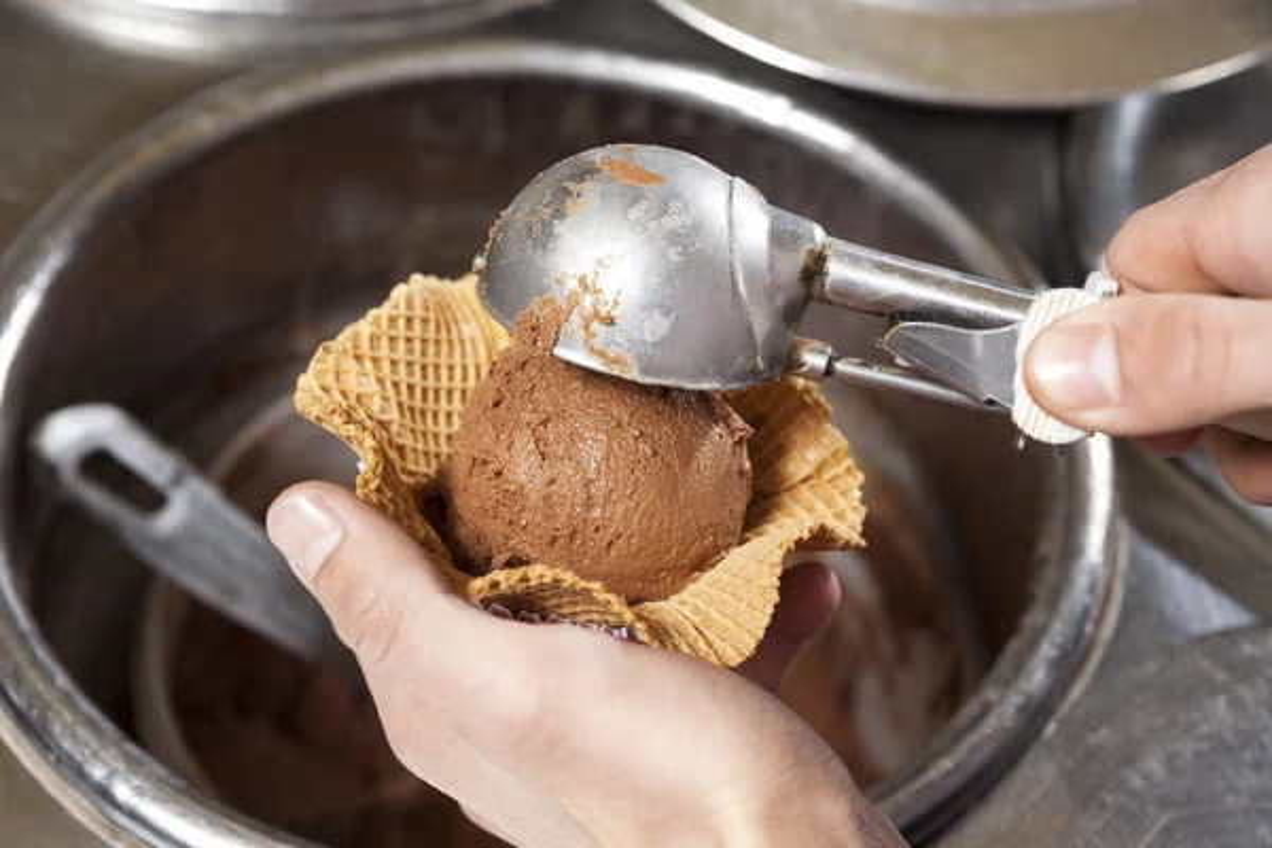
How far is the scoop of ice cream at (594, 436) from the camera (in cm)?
37.0
